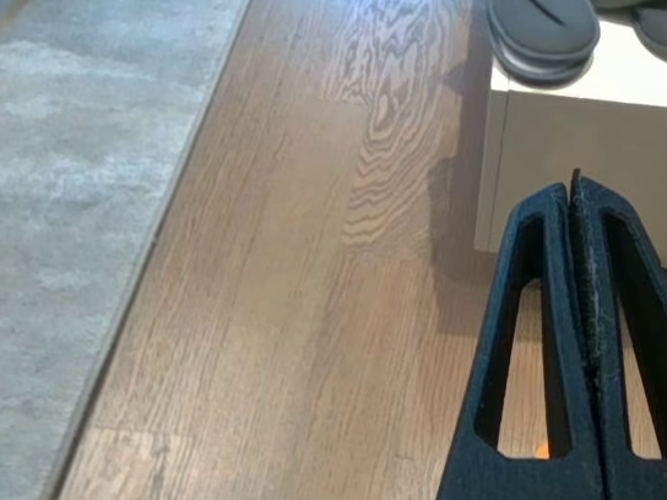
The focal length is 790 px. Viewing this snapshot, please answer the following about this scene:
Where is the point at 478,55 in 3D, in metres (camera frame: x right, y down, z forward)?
(0.268, -0.365, 1.442)

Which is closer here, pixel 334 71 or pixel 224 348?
pixel 224 348

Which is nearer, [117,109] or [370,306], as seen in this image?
[370,306]

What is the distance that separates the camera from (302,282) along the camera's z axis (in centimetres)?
116.8

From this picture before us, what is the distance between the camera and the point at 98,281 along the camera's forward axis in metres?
1.190

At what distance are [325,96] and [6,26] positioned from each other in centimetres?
58.4

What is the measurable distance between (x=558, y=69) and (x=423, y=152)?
509mm

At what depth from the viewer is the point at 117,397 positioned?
1089 mm

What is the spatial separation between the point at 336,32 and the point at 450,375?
725mm

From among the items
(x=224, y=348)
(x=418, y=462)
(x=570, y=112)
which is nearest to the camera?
(x=570, y=112)

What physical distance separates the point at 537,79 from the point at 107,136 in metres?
0.791

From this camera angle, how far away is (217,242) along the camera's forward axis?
1.221 m

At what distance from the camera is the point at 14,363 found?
3.691 ft

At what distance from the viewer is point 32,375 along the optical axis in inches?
43.81

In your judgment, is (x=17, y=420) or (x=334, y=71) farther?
(x=334, y=71)

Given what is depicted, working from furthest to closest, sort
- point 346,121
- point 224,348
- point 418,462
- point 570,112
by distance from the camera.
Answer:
point 346,121 > point 224,348 > point 418,462 > point 570,112

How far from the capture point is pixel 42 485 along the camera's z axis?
3.353 feet

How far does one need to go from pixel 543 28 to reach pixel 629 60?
107mm

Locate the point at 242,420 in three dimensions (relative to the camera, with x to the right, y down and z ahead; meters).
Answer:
(-0.112, 0.217, 1.053)

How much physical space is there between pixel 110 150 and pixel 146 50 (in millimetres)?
237

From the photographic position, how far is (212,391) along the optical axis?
108.3cm

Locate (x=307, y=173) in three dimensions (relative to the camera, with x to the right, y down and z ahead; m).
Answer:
(-0.039, -0.124, 1.289)

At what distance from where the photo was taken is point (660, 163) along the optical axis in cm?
85.7
